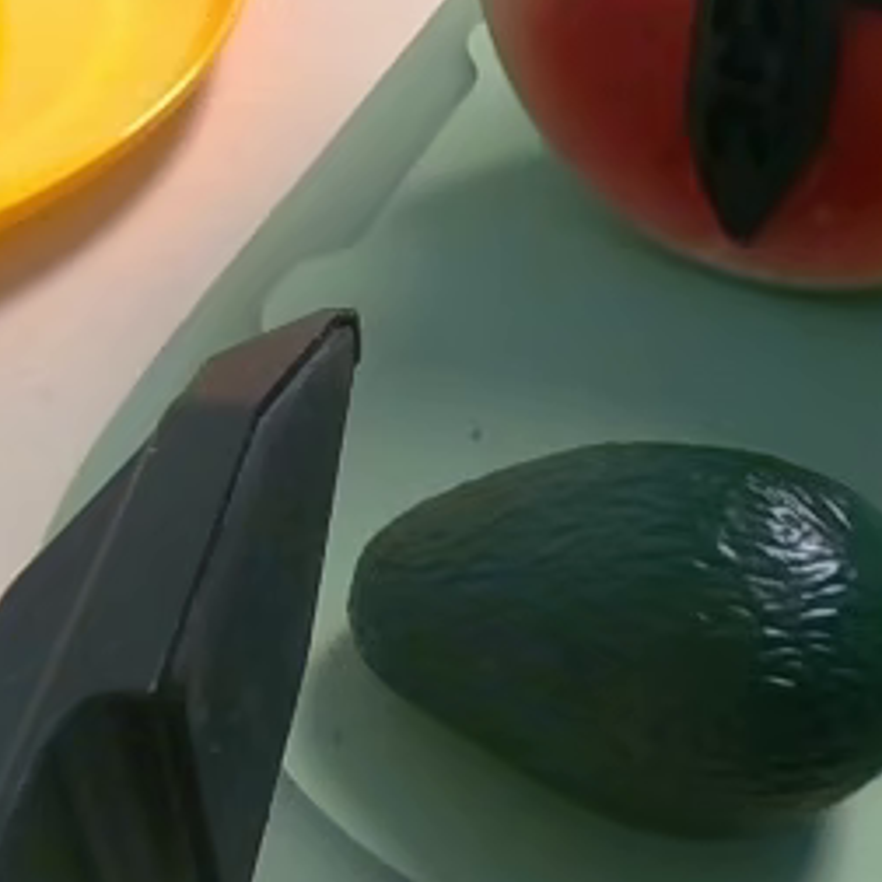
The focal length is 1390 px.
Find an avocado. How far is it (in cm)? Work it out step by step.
Pixel: (691, 635)
Endpoints: (564, 791), (734, 450)
Size in the image = √((734 - 564)² + (791 - 450)²) = 381 px
Physical size ≈ 5.6 cm
Distance from the camera = focal length × physical size / size in the image = 1390 × 5.6 / 381 = 20.4 cm
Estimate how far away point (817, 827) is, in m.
0.229
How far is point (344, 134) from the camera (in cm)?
34.3
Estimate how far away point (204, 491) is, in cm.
9.3
